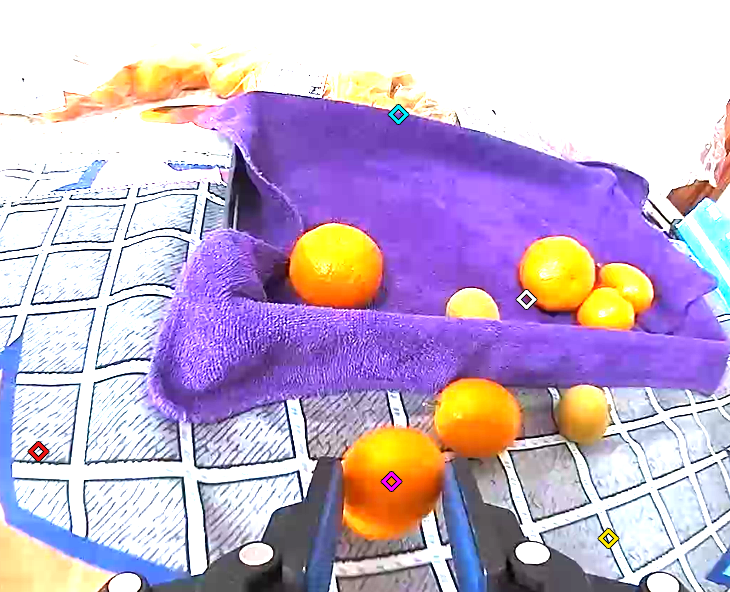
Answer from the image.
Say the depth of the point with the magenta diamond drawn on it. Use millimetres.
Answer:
approximately 110 millimetres
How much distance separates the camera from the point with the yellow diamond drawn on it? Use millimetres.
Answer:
approximately 147 millimetres
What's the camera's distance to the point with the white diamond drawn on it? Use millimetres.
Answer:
approximately 238 millimetres
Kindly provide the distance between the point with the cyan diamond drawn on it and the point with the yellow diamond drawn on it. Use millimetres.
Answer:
approximately 294 millimetres
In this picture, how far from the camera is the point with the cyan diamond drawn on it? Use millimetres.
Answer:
approximately 302 millimetres
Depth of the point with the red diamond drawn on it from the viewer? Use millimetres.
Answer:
approximately 114 millimetres
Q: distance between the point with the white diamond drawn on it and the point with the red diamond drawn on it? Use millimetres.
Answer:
approximately 245 millimetres
